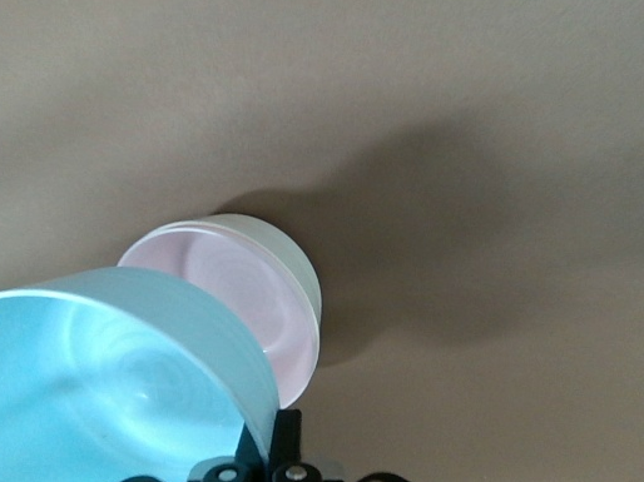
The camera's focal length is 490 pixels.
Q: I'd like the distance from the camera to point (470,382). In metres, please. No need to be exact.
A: 0.29
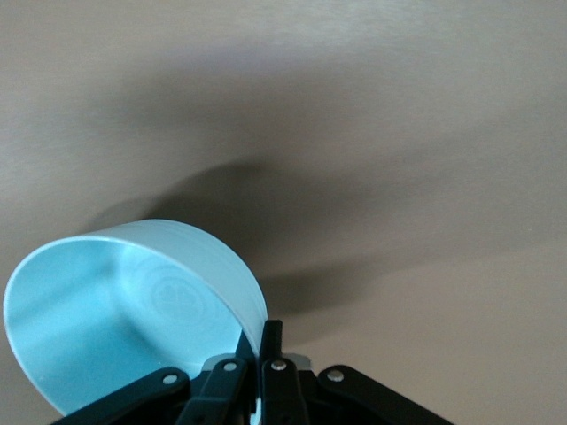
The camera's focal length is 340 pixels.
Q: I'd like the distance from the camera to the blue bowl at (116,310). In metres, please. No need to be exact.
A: 0.18
